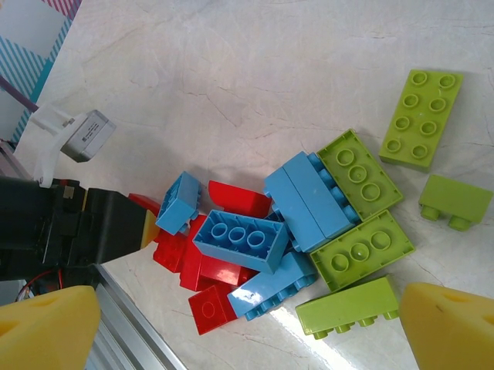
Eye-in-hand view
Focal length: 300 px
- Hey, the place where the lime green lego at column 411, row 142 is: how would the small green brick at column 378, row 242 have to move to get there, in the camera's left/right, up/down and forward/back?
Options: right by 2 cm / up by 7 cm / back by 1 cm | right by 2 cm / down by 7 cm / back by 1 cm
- right by 2 cm / up by 7 cm / back by 1 cm
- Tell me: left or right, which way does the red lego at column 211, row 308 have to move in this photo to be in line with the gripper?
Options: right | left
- right
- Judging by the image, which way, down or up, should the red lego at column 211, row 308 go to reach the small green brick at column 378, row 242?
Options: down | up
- up
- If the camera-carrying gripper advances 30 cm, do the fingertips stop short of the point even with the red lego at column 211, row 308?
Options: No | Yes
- No
